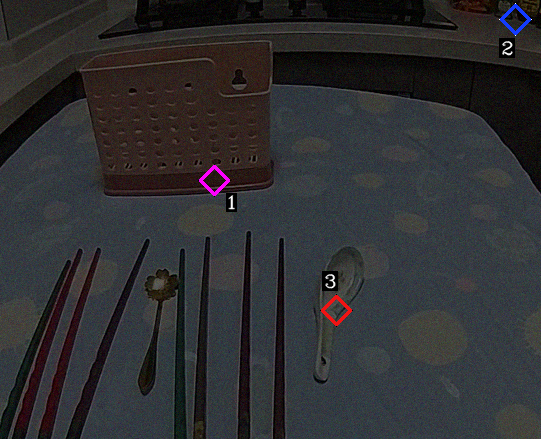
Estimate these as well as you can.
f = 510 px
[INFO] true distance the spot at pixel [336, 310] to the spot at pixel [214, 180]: 22.1 cm
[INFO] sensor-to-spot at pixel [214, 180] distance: 53.6 cm
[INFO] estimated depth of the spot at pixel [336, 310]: 37.7 cm
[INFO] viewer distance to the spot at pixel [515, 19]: 122.9 cm
